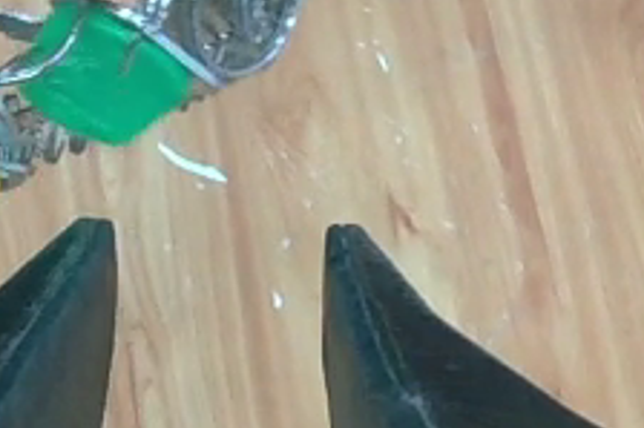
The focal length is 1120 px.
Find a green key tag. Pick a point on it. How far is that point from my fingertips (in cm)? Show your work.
Where the fingertips would meet: pixel (215, 252), depth ~ 14.9 cm
Green key tag: pixel (116, 81), depth ~ 14.8 cm
Ahead = object depth - fingertip depth = 14.8 - 14.9 = -0.1 cm
Right of the fingertips ~ -1.3 cm
Down from the fingertips ~ -2.3 cm
Total distance = sqrt(ahead**2 + right**2 + down**2) = sqrt((-0.1)**2 + (-1.3)**2 + (-2.3)**2) = 2.6 cm
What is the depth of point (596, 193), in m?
0.548
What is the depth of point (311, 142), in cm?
51.9
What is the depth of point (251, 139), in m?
0.512
